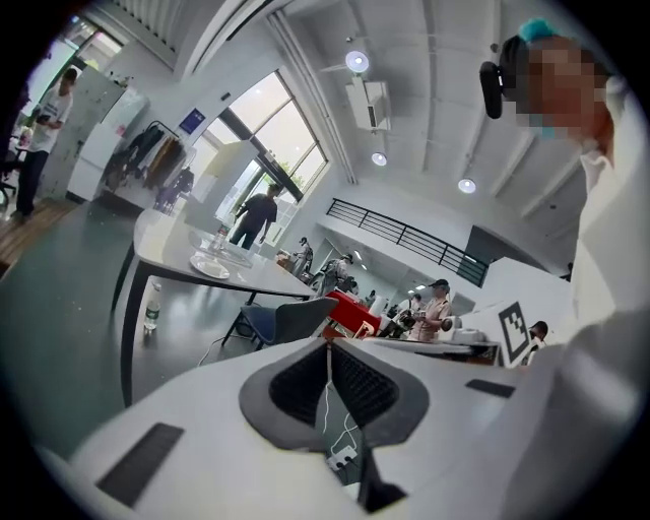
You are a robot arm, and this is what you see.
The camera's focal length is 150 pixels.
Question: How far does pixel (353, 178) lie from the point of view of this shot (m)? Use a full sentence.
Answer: Pixel (353, 178) is at a depth of 5.685 m.

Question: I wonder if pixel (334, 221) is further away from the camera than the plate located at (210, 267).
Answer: Yes

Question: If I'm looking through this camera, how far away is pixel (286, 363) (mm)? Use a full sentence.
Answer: The estimated depth of pixel (286, 363) from the camera is 69 mm.

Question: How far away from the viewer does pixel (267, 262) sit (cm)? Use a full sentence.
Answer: Pixel (267, 262) lies at roughly 123.9 cm from the camera.

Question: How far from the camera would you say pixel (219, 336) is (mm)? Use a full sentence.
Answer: Measured from the camera, pixel (219, 336) is 1023 mm away.

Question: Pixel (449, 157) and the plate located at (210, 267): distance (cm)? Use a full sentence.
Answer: The actual distance between pixel (449, 157) and the plate located at (210, 267) is close to 630.1 cm.

